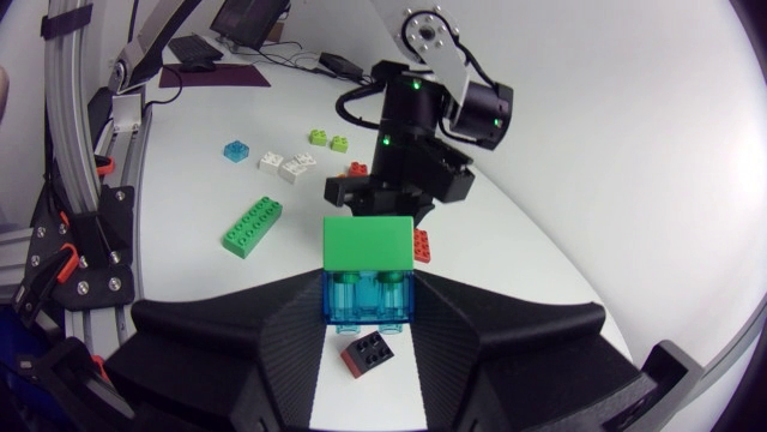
How much jaw opening does the green plastic brick near [368, 245] require? Report lengths in centimeters. Just the number.

1.9

In the real world, how long is the green plastic brick near [368, 245]? Report lengths in centimeters. Just the number.

3.1

The translucent blue brick near [364, 294] — depth? Report lengths in centimeters. Just the number.

9.0

How far does the green plastic brick near [368, 245] lie from the point of view of this shot? Report lengths in centimeters. Just the number.

9.3

